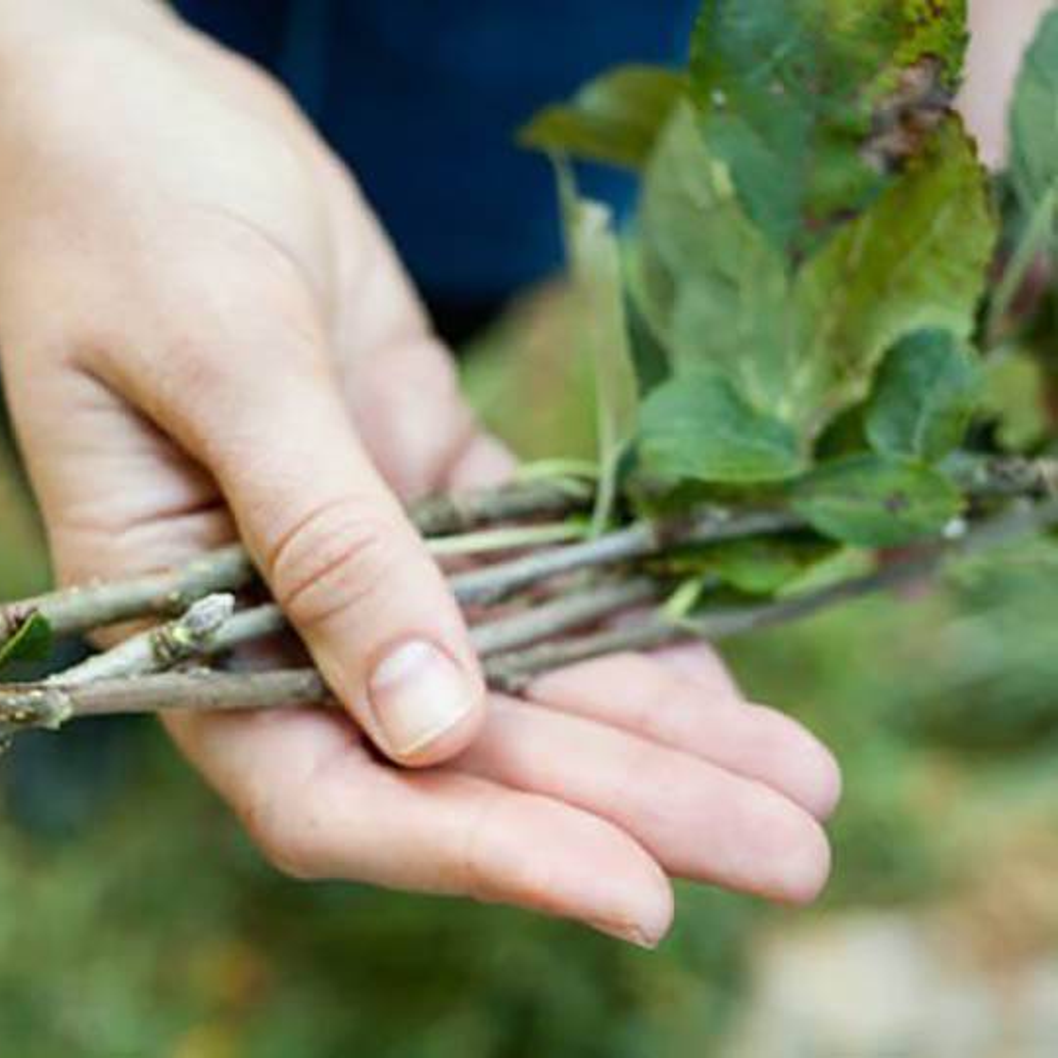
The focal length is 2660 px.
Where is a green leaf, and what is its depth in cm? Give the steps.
Location: (602, 330)
Edge pixels: (563, 165), (606, 518)
Size in the image = √((606 − 563)² + (518 − 165)²) = 356 px
Physical size ≈ 6.3 cm
Depth = focal length × physical size ÷ size in the image = 2660 × 6.3 ÷ 356 = 47.1 cm
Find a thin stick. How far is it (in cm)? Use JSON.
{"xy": [312, 690], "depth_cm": 44.3}
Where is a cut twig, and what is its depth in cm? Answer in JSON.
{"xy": [238, 567], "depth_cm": 44.8}
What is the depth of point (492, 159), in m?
0.630
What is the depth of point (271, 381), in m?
0.437
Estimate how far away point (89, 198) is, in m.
0.461
